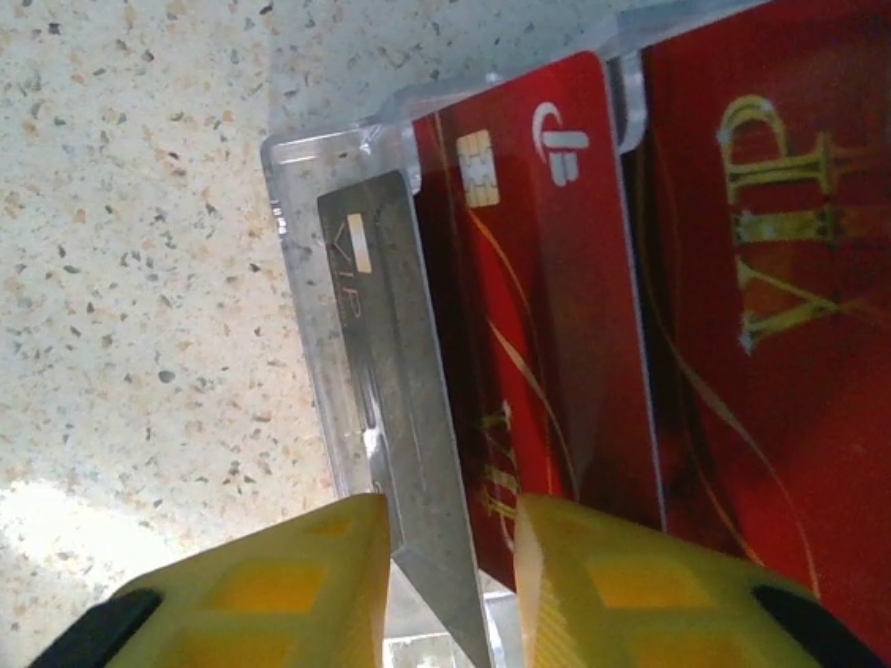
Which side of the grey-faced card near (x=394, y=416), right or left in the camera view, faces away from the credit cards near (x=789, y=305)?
left
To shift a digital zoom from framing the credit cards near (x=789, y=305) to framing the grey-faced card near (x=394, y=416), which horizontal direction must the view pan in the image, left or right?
left
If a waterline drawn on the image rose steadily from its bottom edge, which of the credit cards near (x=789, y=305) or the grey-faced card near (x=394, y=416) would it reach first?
the grey-faced card
